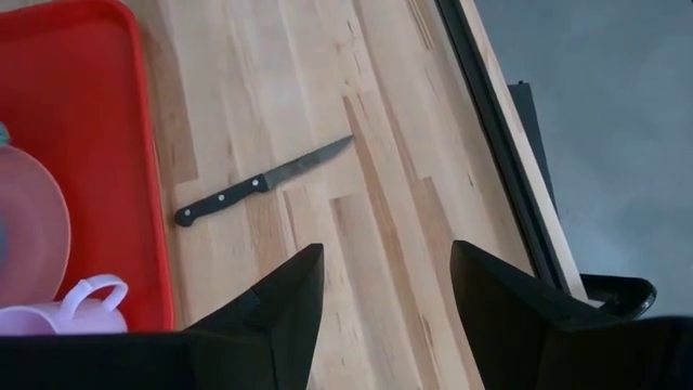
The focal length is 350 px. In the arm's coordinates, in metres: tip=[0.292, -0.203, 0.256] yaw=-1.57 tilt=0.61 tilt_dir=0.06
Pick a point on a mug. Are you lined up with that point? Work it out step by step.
Mug: at (78, 315)
Spot straight below the gripper: (374, 278)
Gap right in the picture ~ -0.259 m
Gap up in the picture ~ -0.035 m
Picture right, in the arm's axes = (cos(yaw), sin(yaw)) = (cos(-1.57), sin(-1.57)) = (0.001, -1.000)
Picture up, in the arm's axes = (-sin(yaw), cos(yaw)) = (1.000, 0.001)
Move = gap right * picture right + gap up * picture up = -0.259 * (0.001, -1.000) + (-0.035) * (1.000, 0.001) = (-0.035, 0.259) m
New position = tip + move = (0.292, -0.203) + (-0.035, 0.259) = (0.257, 0.056) m
Length of the move = sqrt((-0.035)**2 + 0.259**2) = 0.261 m
Lined up (within 0.02 m)? 0.261 >= 0.02, so no
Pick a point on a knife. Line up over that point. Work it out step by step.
Knife: at (261, 183)
Spot straight below the gripper: (374, 278)
Gap right in the picture ~ -0.121 m
Gap up in the picture ~ 0.098 m
Picture right, in the arm's axes = (cos(yaw), sin(yaw)) = (cos(-1.57), sin(-1.57)) = (0.001, -1.000)
Picture up, in the arm's axes = (-sin(yaw), cos(yaw)) = (1.000, 0.001)
Move = gap right * picture right + gap up * picture up = -0.121 * (0.001, -1.000) + 0.098 * (1.000, 0.001) = (0.098, 0.121) m
New position = tip + move = (0.292, -0.203) + (0.098, 0.121) = (0.390, -0.082) m
Length of the move = sqrt(0.098**2 + 0.121**2) = 0.156 m
Lined up before moving (within 0.02 m)? 0.156 >= 0.02, so no
